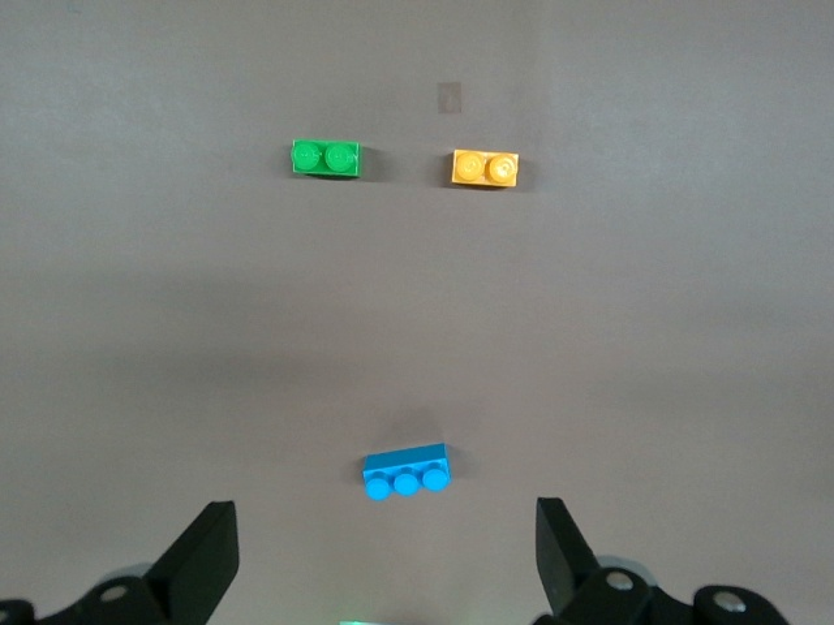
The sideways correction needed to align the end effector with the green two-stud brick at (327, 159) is 77mm left.
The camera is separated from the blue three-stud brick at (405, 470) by 559mm.
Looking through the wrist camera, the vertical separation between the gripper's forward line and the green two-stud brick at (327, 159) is 183mm up.
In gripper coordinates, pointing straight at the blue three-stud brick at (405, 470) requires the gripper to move down.
